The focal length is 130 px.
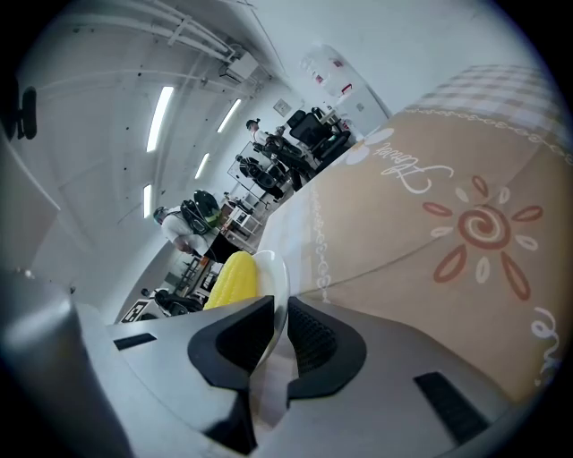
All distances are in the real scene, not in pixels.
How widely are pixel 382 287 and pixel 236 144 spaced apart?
16.320 feet

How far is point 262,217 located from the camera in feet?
12.538

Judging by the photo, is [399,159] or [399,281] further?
[399,159]

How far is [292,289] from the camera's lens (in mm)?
171

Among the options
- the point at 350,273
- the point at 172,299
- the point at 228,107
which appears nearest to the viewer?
the point at 350,273

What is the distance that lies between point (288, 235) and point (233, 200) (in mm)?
4596

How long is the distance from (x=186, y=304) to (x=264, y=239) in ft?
6.301

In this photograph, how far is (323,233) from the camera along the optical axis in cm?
19.4

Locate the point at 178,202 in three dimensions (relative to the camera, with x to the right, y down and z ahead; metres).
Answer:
(-3.595, -0.890, 3.851)

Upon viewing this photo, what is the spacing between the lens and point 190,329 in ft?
0.163

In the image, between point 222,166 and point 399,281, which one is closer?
point 399,281

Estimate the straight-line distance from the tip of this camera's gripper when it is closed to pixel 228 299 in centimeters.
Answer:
5.5

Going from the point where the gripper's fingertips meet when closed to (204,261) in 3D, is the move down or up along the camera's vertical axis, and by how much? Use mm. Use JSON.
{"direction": "down", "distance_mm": 427}

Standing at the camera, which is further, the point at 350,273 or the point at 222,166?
the point at 222,166

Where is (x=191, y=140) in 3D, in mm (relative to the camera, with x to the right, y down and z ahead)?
(-2747, -2596, 3079)

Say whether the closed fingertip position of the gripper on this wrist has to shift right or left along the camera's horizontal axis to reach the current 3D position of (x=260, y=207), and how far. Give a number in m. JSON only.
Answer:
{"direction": "left", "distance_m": 0.836}

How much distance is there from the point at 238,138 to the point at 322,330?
4.989 meters

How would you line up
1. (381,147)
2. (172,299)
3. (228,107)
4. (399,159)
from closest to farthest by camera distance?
(399,159) → (381,147) → (172,299) → (228,107)

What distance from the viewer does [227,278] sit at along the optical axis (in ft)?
0.470

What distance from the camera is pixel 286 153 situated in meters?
1.069

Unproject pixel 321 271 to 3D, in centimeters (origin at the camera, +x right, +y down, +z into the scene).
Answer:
(4.4, 5.1, 15.2)

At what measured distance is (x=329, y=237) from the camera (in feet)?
0.581

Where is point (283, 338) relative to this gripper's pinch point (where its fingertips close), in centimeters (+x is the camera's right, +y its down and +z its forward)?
(0.6, 7.5, 2.4)

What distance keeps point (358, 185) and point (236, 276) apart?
8.58 inches

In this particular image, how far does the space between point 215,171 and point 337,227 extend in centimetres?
510.5

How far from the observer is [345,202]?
0.196 m

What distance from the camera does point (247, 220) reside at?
361.1 centimetres
